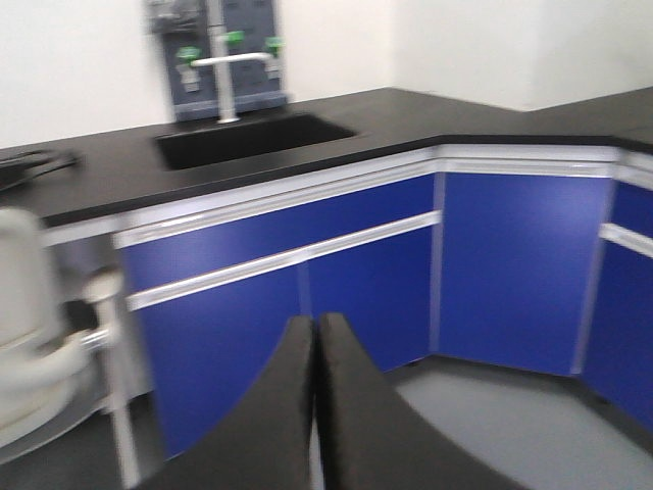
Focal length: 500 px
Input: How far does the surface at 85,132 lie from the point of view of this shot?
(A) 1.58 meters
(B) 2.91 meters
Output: A
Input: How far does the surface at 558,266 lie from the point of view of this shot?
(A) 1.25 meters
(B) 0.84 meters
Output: A
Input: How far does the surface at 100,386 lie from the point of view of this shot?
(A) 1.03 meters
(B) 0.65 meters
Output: A
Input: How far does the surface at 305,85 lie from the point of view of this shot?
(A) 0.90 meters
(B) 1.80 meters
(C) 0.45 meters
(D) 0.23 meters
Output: B
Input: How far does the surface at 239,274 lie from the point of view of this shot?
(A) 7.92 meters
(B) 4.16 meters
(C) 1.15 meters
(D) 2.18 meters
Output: C
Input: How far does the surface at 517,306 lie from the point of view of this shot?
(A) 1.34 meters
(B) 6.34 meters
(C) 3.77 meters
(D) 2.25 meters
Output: A
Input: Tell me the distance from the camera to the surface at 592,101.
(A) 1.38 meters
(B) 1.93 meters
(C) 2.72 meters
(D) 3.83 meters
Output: A
